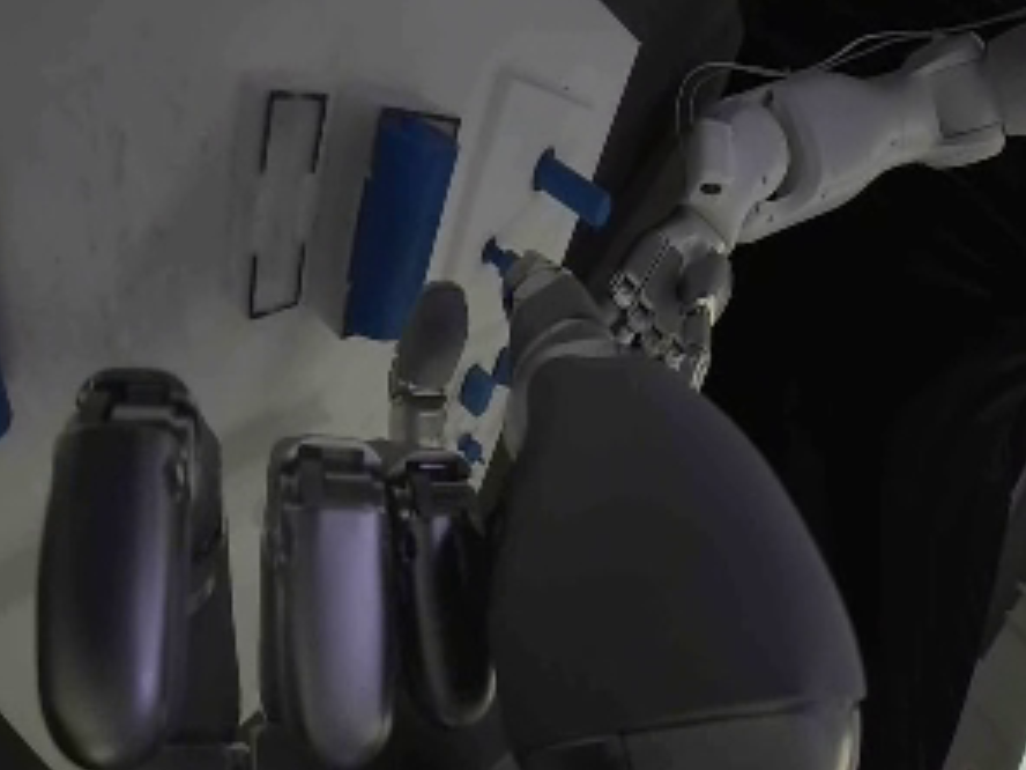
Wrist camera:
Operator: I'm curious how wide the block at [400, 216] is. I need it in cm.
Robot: To grasp the block at [400, 216], the gripper must open about 2.5 cm.
